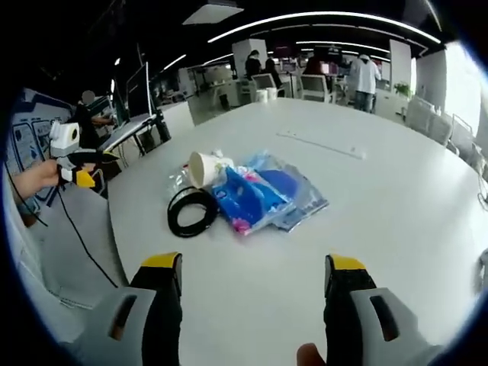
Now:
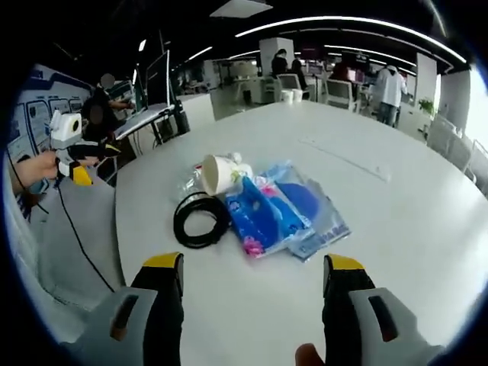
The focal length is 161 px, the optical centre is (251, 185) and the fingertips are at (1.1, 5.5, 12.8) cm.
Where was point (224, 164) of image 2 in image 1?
[208, 159]
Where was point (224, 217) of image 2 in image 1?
[213, 206]
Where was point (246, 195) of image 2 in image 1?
[230, 183]
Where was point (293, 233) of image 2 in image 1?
[275, 207]
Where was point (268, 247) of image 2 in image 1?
[254, 223]
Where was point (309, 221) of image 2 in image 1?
[290, 198]
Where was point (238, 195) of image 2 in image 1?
[223, 185]
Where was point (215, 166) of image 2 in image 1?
[200, 162]
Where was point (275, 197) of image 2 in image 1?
[257, 183]
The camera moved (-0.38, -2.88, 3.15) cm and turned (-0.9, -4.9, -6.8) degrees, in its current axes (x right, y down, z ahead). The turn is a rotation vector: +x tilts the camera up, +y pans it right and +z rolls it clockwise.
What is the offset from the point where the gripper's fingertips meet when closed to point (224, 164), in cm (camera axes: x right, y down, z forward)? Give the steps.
In image 1: (208, 159)
Lens distortion: too large to triangulate
Estimated depth ~ 27.1 cm
Right of the camera = (x - centre x) * depth / focal length = (224 - 251) * 27.1 / 161 = -4.5 cm
Down from the camera = (y - centre y) * depth / focal length = (164 - 185) * 27.1 / 161 = -3.5 cm
From the fingertips = (right, down, depth) - fingertips = (-4.5, -3.5, 27.1) - (1.1, 5.5, 12.8) = (-5.6, -9.0, 14.3) cm
Between the fingers? no
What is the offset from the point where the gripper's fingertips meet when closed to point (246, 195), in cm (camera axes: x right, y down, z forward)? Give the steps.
In image 1: (230, 183)
Lens distortion: small
With the camera's turn undone = (230, 183) rotated by (0.9, 4.9, 6.8) degrees = (244, 179)
Disparity in y = 179 - 195 = -16 px
Pixels from centre = 179 - 185 = -6 px
Depth = (focal length * move down - pixels from centre * move ahead) / disparity = (161 * (-2.88) - (-6) * 3.15) / (-16) = (-463.68 - (-18.9)) / (-16) = -444.78 / (-16) = 27.8 cm
Right of the camera = (x - centre x) * depth / focal length = (246 - 251) * 27.8 / 161 = -0.9 cm
Down from the camera = (y - centre y) * depth / focal length = (195 - 185) * 27.8 / 161 = 1.7 cm
From the fingertips = (right, down, depth) - fingertips = (-0.9, 1.7, 27.8) - (1.1, 5.5, 12.8) = (-2.0, -3.8, 15.0) cm
Between the fingers? no
